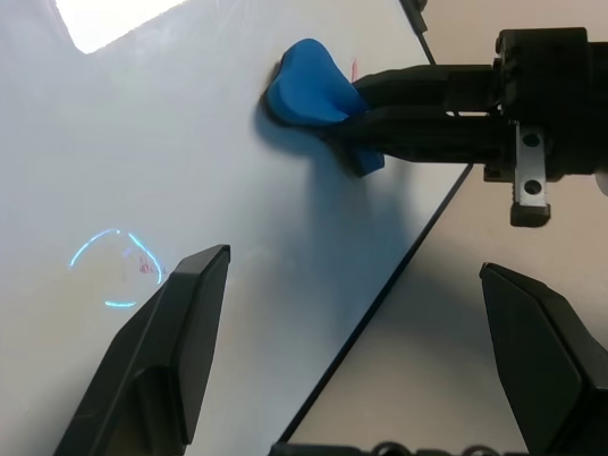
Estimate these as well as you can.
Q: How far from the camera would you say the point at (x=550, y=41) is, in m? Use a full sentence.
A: From the lens, the point at (x=550, y=41) is about 0.190 m away.
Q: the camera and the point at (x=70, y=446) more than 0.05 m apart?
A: yep
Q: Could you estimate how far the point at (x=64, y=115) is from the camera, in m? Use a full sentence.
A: The point at (x=64, y=115) sits 0.158 m from the camera.
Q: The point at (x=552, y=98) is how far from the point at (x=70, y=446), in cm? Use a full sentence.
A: From the point at (x=70, y=446) to the point at (x=552, y=98) it is 20.2 cm.
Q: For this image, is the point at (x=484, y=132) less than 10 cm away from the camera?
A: nope
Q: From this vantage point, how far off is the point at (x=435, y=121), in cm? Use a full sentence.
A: The distance from the camera to the point at (x=435, y=121) is 21.2 cm.
